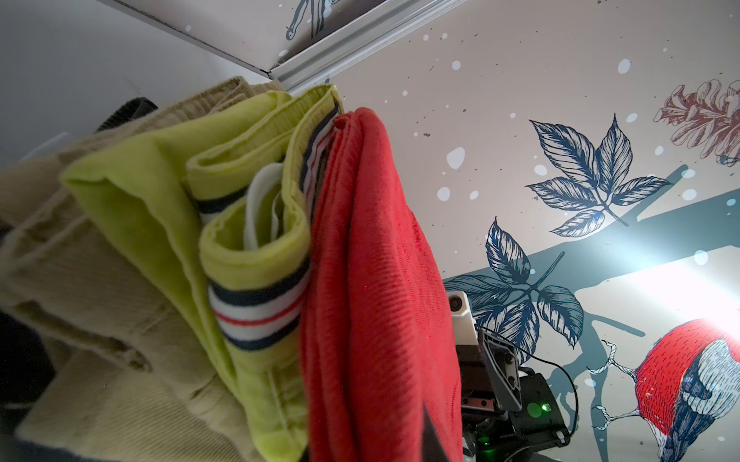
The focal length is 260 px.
I'd like to know which is nearer the camera: pixel (x=175, y=437) or pixel (x=101, y=321).
A: pixel (x=175, y=437)
B: pixel (x=101, y=321)
Answer: B: pixel (x=101, y=321)
Give an estimate of the distance between the yellow trousers at (x=159, y=207) and the tan trousers at (x=79, y=280).
Answer: 2.5 cm
Could you figure out which of the tan trousers at (x=79, y=280) and pixel (x=588, y=237) is farther away?
A: the tan trousers at (x=79, y=280)
B: pixel (x=588, y=237)
Answer: B: pixel (x=588, y=237)
whats closer to the camera pixel (x=413, y=32) or the yellow trousers at (x=159, y=207)
A: the yellow trousers at (x=159, y=207)
B: pixel (x=413, y=32)
Answer: A: the yellow trousers at (x=159, y=207)
Give me the range from the camera to pixel (x=94, y=207).
A: 6.9 cm
B: 3.7 cm
Answer: A: 6.9 cm
please estimate depth for pixel (x=660, y=281)
A: 175.7 cm
B: 110.2 cm
C: 43.4 cm
D: 69.1 cm
Answer: C: 43.4 cm
Depth estimate for pixel (x=589, y=137), please.
A: 20.6 cm
B: 77.5 cm
C: 10.6 cm
D: 39.9 cm
Answer: D: 39.9 cm
